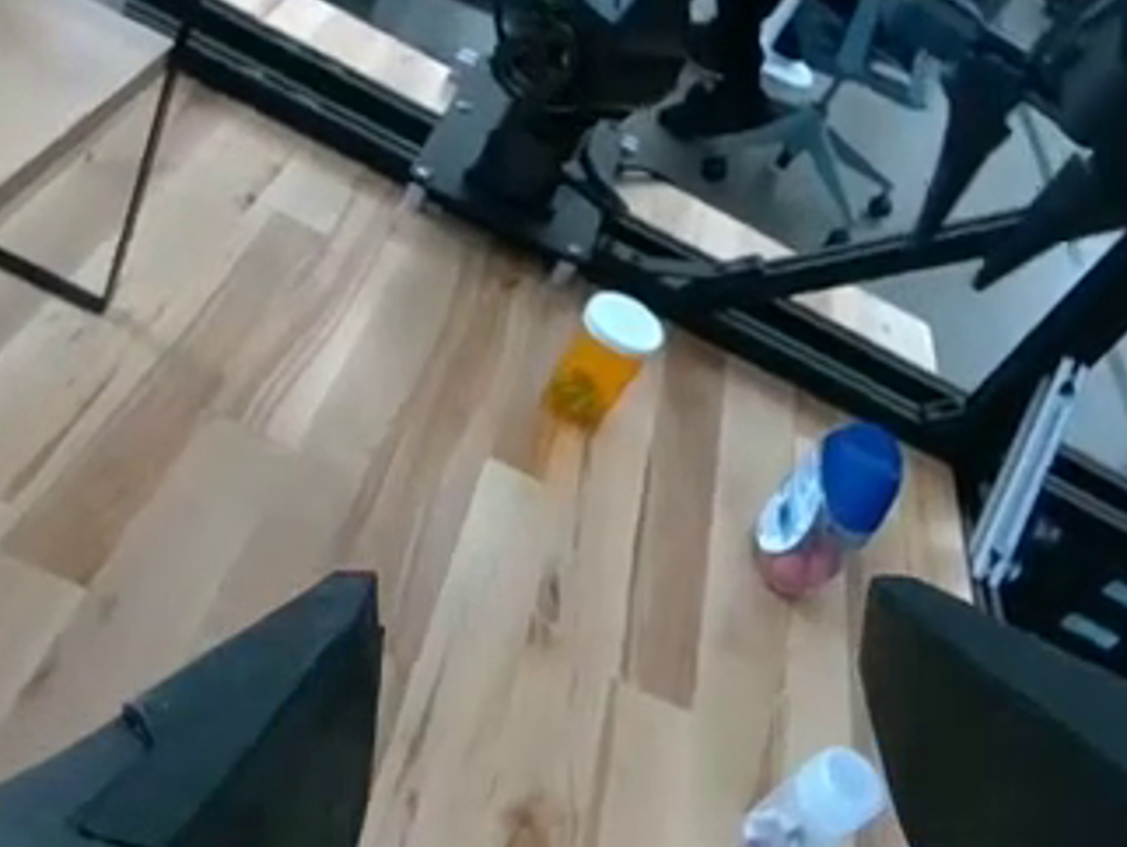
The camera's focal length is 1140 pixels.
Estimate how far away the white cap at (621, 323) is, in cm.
62.4
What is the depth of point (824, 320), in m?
0.807
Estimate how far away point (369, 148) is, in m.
0.730
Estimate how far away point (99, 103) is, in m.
0.408
